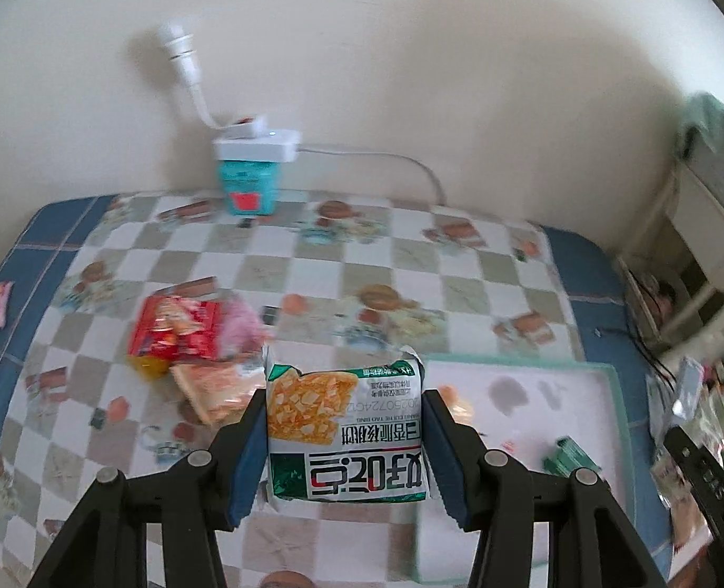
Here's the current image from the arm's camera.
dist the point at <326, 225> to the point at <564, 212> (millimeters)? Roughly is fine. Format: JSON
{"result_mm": 450}
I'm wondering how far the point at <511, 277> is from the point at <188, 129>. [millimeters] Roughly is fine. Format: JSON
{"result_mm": 550}
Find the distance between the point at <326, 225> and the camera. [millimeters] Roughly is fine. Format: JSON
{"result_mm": 469}
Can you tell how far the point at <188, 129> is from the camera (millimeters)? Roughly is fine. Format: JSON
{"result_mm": 411}
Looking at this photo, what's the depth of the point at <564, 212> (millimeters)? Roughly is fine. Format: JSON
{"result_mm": 524}
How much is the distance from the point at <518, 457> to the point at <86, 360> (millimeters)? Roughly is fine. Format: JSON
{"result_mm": 525}
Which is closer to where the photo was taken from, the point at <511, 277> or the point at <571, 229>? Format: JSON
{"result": "point at <511, 277>"}
